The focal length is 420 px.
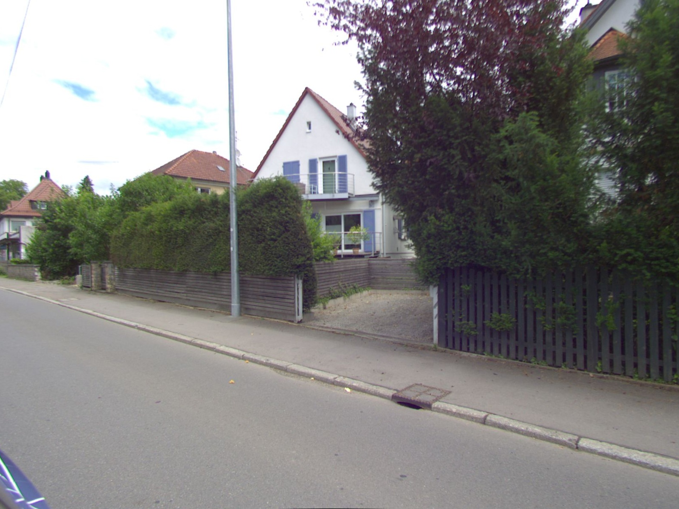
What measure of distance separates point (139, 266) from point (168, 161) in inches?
1048

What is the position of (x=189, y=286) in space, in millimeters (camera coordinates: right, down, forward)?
(-4286, 902, 12085)

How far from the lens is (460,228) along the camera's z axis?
6006mm

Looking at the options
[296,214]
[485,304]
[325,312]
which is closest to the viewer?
[485,304]

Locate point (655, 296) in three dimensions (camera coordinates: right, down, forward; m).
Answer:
(3.57, 0.46, 4.81)

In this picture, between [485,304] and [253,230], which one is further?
[253,230]

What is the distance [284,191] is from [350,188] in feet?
43.1

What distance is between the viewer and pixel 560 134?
15.9 feet

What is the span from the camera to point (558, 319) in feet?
18.1

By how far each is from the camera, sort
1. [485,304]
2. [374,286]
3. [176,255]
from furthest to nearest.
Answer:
[374,286]
[176,255]
[485,304]

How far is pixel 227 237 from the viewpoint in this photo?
10.4 meters

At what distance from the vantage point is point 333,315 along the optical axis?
995 centimetres

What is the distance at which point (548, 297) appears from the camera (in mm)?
5570

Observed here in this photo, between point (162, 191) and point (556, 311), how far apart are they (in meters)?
14.6

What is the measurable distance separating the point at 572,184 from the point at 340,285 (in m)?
7.95

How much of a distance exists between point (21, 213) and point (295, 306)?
2334 inches

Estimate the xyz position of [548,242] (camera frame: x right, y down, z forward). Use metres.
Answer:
(2.66, -0.15, 5.40)

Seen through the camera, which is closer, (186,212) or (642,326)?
(642,326)

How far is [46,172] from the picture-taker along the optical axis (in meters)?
57.8

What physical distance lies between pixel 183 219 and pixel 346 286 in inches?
199

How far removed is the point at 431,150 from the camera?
5909mm

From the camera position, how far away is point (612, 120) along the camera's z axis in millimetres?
4458
